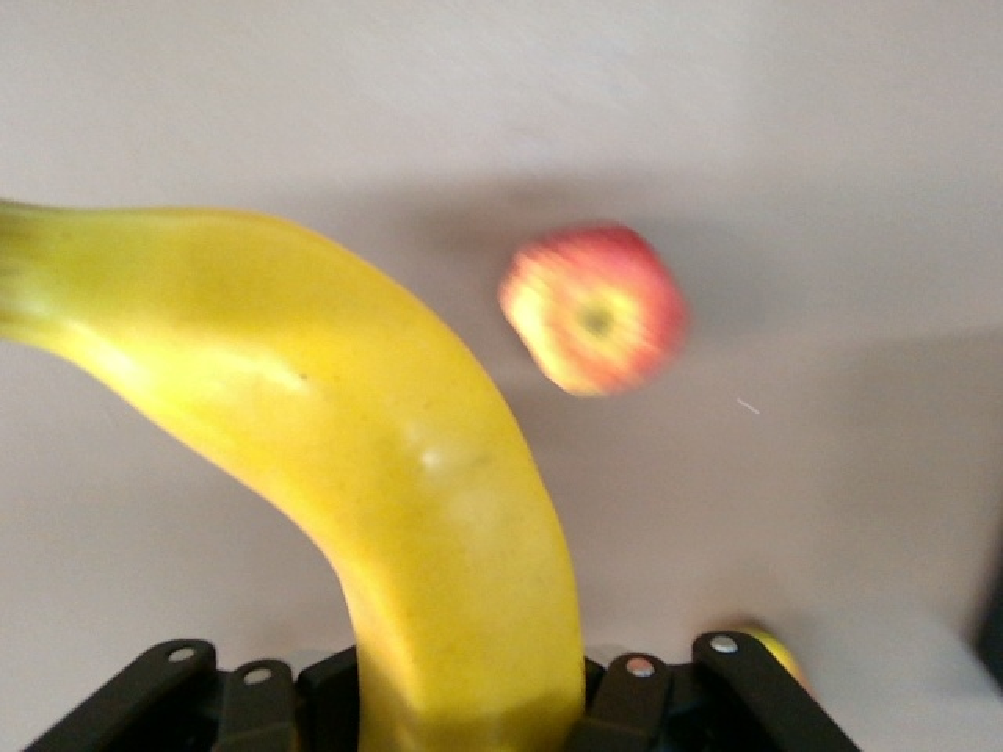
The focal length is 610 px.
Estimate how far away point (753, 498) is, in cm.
33.3
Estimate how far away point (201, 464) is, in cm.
32.7
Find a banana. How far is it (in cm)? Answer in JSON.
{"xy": [238, 328], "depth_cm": 8.9}
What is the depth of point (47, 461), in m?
0.327
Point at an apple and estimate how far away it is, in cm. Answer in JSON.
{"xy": [590, 298], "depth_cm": 23.9}
